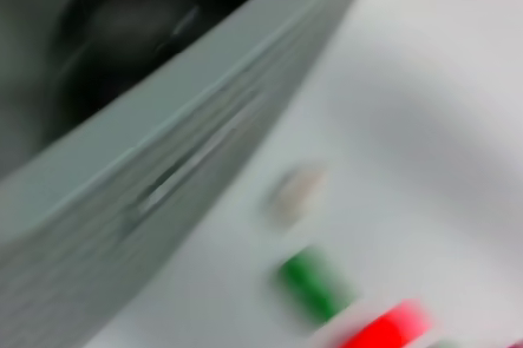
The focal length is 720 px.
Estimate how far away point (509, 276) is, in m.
0.378
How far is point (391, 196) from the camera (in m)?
0.386
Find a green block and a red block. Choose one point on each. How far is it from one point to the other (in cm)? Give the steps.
Green block: pixel (320, 293), depth ≈ 33.1 cm
Red block: pixel (396, 328), depth ≈ 33.7 cm
Offset across the image ≈ 4.0 cm
Depth offset = 33.7 − 33.1 = 0.6 cm
Distance = √(offset across the image² + depth offset²) = √(4.0² + 0.6²) = 4.0 cm
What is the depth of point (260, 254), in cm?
34.1
